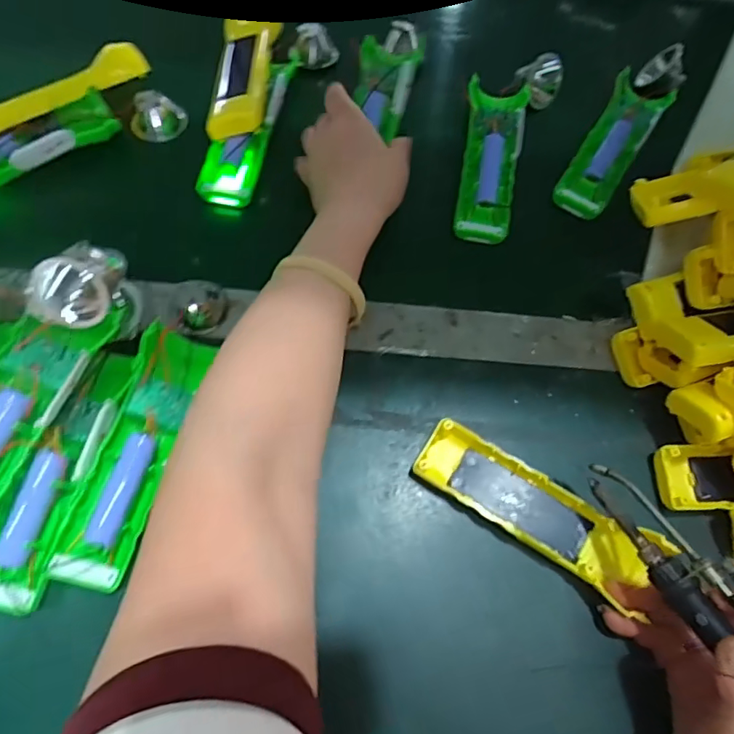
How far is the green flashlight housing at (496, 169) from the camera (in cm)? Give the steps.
Opposite edges: (499, 96), (476, 243)
Actual size: about 12.6 cm
Size in pixels = sqrt((499 - 476)^2 + (243 - 96)^2) = 149 px
Focal length: about 540 px
Depth = focal length * actual size / size in pixels = 540 * 12.6 / 149 = 45.7 cm
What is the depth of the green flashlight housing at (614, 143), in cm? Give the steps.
Opposite edges: (631, 70), (555, 204)
Actual size: about 13.5 cm
Size in pixels = sqrt((631 - 555)^2 + (204 - 70)^2) = 154 px
Depth = focal length * actual size / size in pixels = 540 * 13.5 / 154 = 47.3 cm
